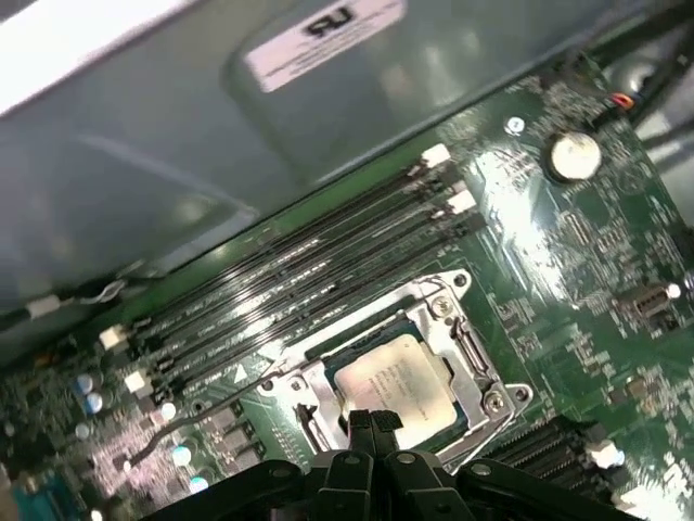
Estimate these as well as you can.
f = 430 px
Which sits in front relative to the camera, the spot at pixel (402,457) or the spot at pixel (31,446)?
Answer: the spot at pixel (402,457)
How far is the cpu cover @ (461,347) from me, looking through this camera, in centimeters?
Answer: 17.9 cm
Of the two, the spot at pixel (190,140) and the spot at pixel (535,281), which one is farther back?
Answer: the spot at pixel (535,281)
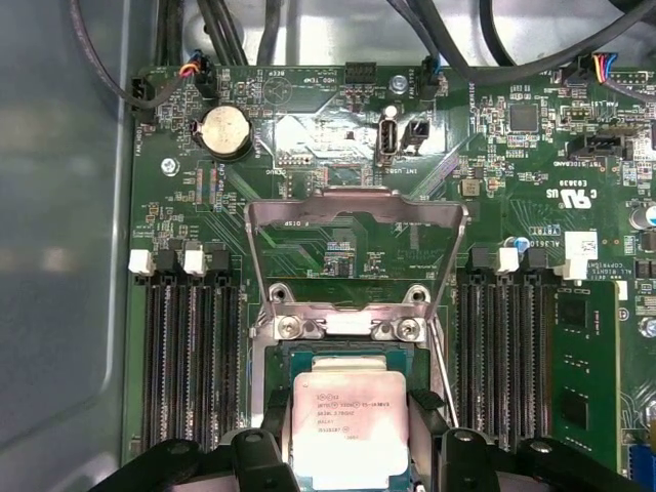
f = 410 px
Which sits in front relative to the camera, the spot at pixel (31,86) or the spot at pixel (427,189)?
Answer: the spot at pixel (31,86)
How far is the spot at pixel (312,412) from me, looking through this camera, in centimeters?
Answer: 15.3 cm
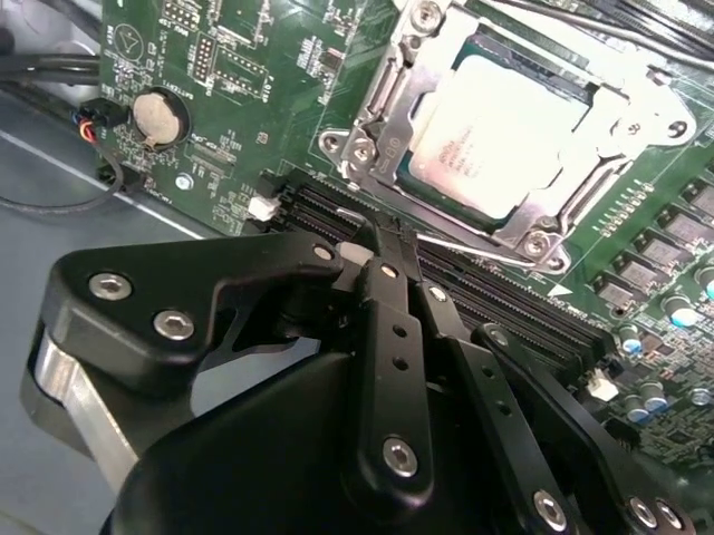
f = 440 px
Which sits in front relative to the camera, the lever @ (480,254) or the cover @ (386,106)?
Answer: the cover
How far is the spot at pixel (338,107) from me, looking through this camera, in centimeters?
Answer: 15.5 cm
